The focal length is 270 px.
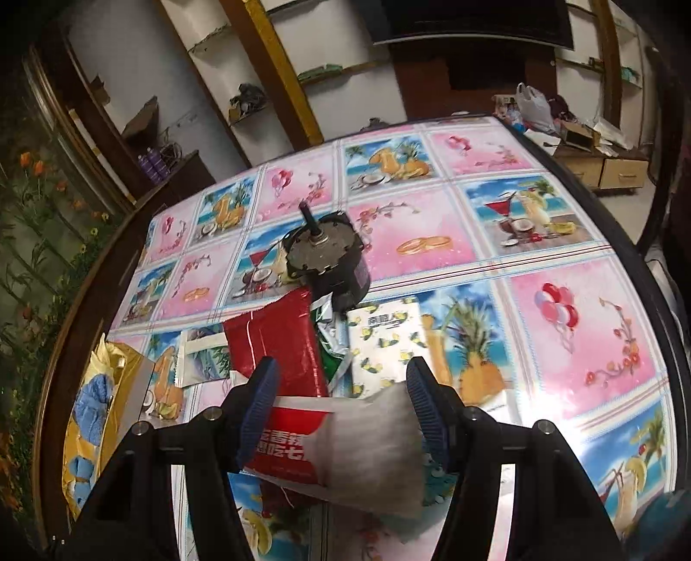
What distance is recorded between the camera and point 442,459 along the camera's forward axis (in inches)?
2.63

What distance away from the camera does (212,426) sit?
0.226 feet

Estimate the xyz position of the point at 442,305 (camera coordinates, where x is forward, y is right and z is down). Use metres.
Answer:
(0.202, 0.080, 0.010)

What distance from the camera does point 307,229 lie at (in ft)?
0.724

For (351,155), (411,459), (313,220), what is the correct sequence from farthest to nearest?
1. (351,155)
2. (313,220)
3. (411,459)

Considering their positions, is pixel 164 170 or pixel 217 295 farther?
pixel 164 170

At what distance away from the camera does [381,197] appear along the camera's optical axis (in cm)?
31.3

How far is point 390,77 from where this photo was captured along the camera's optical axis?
103.4cm

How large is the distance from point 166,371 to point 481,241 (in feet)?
1.214

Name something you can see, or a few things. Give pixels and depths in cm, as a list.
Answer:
- red bag (277, 345): 17.6 cm

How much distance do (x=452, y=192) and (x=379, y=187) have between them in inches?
3.79

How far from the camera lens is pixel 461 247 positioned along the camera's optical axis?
0.751 ft

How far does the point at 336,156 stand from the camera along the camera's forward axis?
0.391 meters

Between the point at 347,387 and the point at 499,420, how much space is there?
0.110 meters

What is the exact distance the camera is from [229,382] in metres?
0.223

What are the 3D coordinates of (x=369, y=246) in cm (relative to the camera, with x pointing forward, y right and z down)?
(26.8, 2.8, -4.7)

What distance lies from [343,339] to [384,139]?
1.147ft

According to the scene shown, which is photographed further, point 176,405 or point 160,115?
point 160,115
